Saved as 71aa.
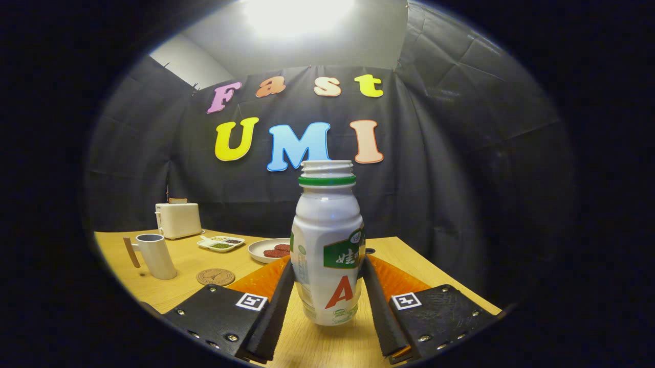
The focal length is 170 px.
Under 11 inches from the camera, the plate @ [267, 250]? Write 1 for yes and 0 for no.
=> 0
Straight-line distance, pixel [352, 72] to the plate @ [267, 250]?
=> About 55.3 inches
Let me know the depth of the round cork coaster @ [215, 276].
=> About 9.8 inches
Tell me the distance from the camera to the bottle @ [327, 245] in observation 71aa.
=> About 3.8 inches
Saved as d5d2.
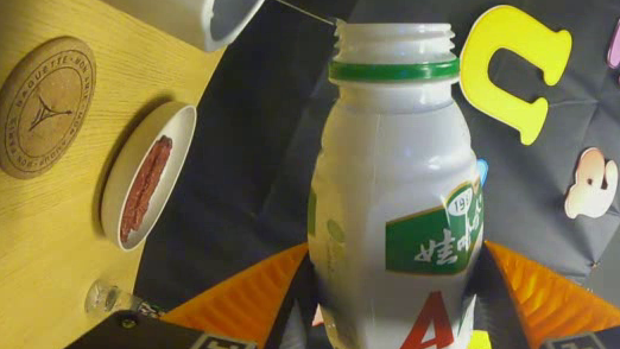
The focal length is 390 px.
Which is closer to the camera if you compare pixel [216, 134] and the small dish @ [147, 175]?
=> The small dish @ [147, 175]
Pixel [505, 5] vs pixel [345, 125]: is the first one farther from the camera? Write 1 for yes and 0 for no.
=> 1
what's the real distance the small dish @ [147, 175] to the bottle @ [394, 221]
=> About 15.0 inches
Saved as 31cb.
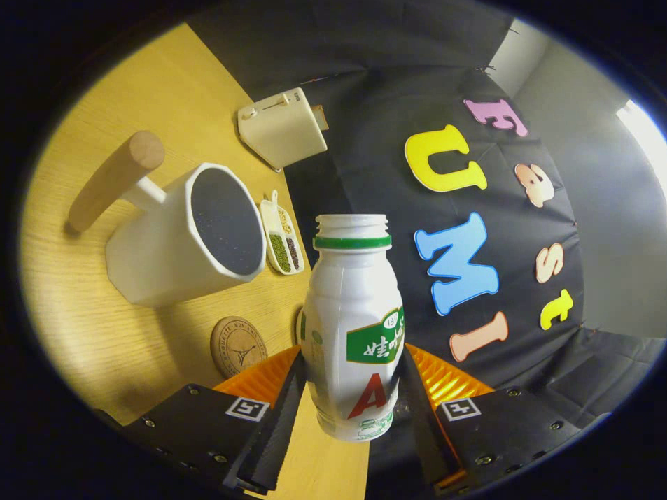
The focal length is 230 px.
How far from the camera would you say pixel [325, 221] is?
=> About 4.2 inches
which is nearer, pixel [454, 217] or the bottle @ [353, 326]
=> The bottle @ [353, 326]
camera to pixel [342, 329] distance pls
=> About 3.8 inches
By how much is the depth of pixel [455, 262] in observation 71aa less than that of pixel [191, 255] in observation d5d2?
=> 14.5 inches
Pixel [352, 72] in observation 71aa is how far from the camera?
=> About 38.4 inches
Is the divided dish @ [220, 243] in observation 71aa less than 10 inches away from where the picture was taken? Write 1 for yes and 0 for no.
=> 0
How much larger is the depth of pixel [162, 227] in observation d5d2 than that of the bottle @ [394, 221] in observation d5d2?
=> About 31.3 inches
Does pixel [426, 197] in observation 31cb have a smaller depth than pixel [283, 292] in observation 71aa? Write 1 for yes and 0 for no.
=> 0
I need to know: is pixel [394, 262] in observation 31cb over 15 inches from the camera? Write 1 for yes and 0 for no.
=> 1
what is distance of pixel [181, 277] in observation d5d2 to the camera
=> About 37.0 inches
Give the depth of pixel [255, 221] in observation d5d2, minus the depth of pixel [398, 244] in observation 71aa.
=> 14.4 inches
